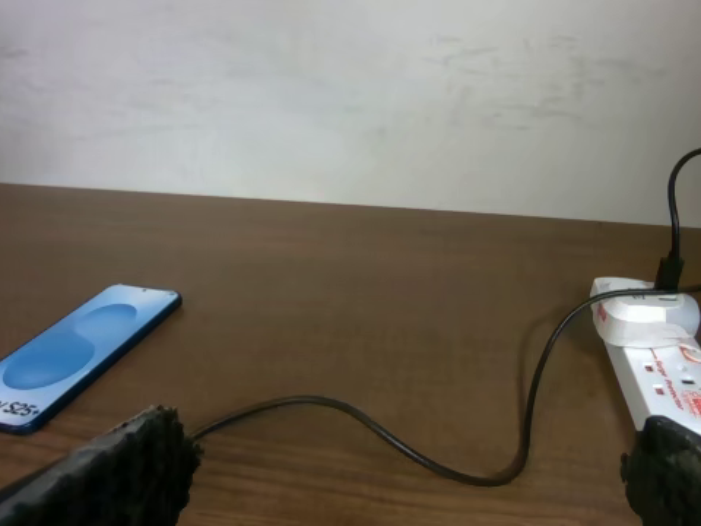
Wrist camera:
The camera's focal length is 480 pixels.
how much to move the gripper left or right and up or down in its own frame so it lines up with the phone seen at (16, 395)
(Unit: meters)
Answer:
Go 0.265 m to the left and 0.140 m down.
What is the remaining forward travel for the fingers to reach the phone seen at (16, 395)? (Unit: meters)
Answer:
Around 0.173 m to go.
